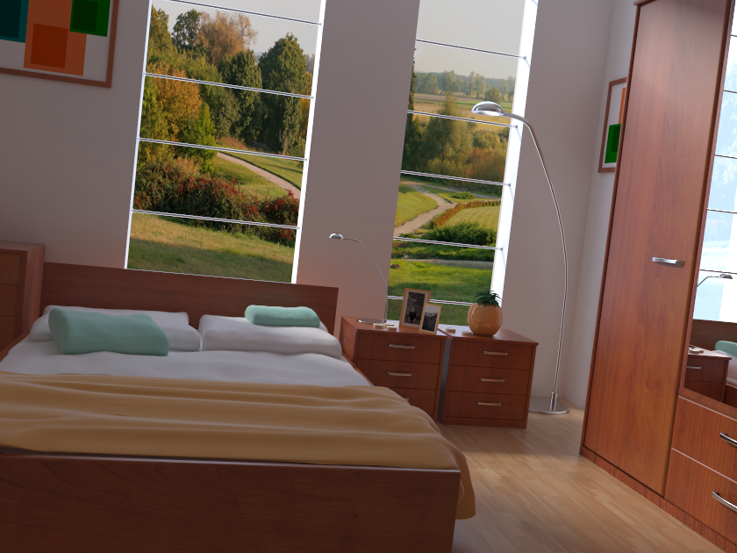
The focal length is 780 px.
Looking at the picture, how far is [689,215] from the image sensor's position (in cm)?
287

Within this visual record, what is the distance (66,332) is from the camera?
2.91 metres

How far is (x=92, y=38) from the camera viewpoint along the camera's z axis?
12.6 feet

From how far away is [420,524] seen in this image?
2.10 m

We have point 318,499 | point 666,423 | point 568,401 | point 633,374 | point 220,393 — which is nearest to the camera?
point 318,499

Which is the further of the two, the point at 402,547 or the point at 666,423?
the point at 666,423

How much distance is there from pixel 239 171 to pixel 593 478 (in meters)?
3.90

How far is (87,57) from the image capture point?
12.6 ft

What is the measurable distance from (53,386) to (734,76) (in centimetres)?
246

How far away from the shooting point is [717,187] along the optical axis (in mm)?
2719

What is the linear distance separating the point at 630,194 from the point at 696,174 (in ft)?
1.41

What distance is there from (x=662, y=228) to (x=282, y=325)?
66.5 inches

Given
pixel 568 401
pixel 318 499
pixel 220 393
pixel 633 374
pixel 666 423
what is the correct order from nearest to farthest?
pixel 318 499 → pixel 220 393 → pixel 666 423 → pixel 633 374 → pixel 568 401

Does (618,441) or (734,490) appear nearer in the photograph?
(734,490)

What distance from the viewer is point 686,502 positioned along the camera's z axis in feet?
9.08

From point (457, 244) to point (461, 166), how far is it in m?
1.93

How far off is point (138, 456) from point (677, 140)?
2.25 metres

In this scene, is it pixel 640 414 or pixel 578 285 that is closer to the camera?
pixel 640 414

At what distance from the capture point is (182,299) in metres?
3.83

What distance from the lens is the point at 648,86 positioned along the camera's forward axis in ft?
10.5

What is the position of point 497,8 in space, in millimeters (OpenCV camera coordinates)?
(1024, -2136, 6145)

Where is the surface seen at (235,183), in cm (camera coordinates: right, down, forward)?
(-105, -73, 613)

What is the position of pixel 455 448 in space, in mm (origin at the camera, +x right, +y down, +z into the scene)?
(258, 509, 2316)
